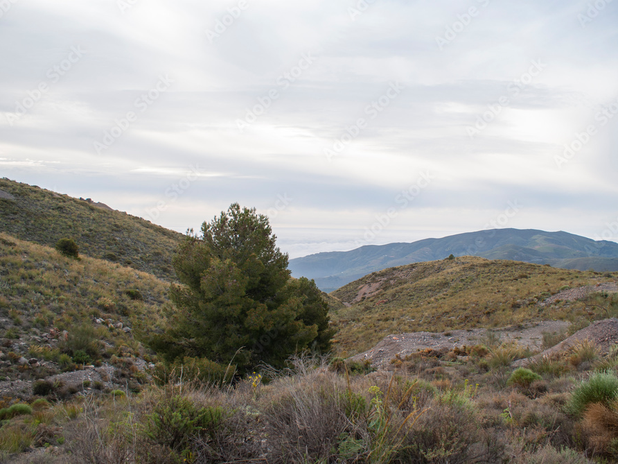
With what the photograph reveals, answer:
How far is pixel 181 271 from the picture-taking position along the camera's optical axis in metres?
11.1

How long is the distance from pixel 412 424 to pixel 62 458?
3657 millimetres

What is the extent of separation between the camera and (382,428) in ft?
10.7

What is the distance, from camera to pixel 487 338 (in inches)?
564

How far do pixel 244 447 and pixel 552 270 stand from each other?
3648 centimetres

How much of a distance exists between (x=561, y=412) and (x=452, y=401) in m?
2.45

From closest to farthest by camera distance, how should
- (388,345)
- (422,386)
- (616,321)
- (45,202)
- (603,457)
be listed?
(603,457) → (422,386) → (616,321) → (388,345) → (45,202)

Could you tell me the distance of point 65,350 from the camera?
11.5 metres

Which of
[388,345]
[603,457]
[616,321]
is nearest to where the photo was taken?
[603,457]

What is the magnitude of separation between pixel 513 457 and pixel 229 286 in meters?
7.72

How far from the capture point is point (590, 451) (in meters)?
4.01

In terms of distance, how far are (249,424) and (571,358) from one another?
26.3ft

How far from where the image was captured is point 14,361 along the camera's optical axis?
9973 mm

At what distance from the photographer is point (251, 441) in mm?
3596

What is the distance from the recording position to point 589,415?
14.2ft

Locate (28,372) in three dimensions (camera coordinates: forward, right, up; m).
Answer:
(9.77, -8.25, -4.13)

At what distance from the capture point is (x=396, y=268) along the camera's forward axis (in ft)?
184

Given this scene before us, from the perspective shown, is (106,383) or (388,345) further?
(388,345)

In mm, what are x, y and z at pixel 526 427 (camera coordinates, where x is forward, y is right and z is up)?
(4527, 3072, -2758)

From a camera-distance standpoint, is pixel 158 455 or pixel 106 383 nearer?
pixel 158 455

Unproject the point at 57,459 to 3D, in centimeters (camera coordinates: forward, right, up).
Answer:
(375, -284, -257)

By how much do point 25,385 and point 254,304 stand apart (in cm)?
649

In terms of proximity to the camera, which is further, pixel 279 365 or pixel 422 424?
pixel 279 365
